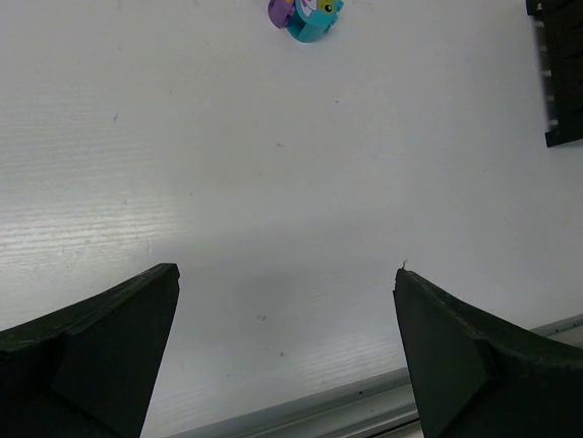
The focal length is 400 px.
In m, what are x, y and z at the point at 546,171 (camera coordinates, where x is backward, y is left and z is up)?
(-0.491, -0.320, 0.059)

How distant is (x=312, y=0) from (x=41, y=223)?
0.299 meters

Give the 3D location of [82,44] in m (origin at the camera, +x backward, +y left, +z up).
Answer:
(-0.331, 0.170, 0.142)

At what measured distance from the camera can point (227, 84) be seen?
14.48 inches

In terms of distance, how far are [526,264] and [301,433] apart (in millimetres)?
327

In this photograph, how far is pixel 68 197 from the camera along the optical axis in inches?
12.60

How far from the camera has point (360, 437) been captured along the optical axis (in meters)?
0.392

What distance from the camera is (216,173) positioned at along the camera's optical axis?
359 millimetres

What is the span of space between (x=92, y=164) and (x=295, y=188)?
17.5 centimetres

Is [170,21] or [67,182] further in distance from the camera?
[170,21]

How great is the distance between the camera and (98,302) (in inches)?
4.12

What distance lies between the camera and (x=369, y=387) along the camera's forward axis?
39.5 centimetres

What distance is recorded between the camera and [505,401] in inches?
2.65

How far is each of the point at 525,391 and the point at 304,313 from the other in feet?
1.058

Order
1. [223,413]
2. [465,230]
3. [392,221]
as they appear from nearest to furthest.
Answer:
[223,413] < [392,221] < [465,230]

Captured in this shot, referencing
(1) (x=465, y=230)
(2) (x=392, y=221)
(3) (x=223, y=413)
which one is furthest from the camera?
(1) (x=465, y=230)

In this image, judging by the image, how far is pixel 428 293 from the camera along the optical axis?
11.2 centimetres

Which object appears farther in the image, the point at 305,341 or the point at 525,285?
the point at 525,285

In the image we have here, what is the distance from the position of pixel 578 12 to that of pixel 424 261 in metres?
0.326

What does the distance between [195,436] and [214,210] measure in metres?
0.197

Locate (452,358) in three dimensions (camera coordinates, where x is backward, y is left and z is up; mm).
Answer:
(-90, -37, -32)

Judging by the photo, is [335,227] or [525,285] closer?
[335,227]

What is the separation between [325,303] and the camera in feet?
1.261
